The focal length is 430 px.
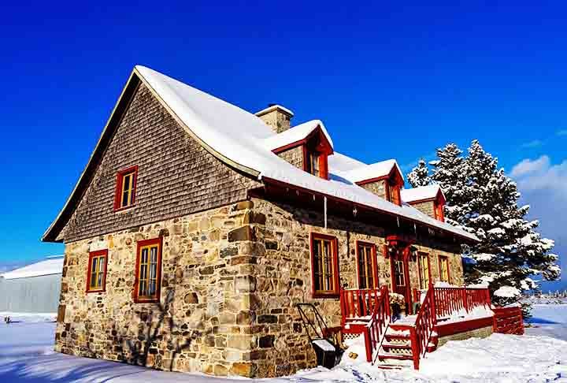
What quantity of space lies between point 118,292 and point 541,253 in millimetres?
24125

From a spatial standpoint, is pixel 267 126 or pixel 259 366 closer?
pixel 259 366

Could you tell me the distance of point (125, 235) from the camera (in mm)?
12875

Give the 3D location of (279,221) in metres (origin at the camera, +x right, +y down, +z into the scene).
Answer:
(-0.10, 0.70, 10.20)

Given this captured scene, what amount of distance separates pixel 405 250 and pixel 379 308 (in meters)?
4.61

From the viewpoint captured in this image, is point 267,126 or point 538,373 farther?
point 267,126

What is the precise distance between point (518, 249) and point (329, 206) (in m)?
19.2

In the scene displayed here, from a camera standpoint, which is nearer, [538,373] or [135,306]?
[538,373]

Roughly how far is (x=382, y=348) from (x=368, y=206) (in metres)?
3.69

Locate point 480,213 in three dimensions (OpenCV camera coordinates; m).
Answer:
(12.49, 1.37, 27.09)

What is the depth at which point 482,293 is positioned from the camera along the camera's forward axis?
53.2 ft

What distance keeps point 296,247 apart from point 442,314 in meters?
4.97

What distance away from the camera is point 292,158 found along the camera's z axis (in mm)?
12094

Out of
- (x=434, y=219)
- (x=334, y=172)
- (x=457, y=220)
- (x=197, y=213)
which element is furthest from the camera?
(x=457, y=220)

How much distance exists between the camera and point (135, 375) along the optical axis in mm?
9055

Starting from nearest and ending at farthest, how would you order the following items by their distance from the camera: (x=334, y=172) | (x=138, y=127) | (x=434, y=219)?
(x=138, y=127) < (x=334, y=172) < (x=434, y=219)

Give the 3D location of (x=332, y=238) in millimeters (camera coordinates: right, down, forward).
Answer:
(1348, 1283, 11719)

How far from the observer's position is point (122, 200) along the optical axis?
13.5 meters

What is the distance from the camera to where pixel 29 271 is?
3612 cm

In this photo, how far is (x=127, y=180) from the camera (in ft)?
44.6

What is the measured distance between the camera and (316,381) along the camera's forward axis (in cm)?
830

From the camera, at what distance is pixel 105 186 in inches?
561

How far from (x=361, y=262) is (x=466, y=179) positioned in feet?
63.0
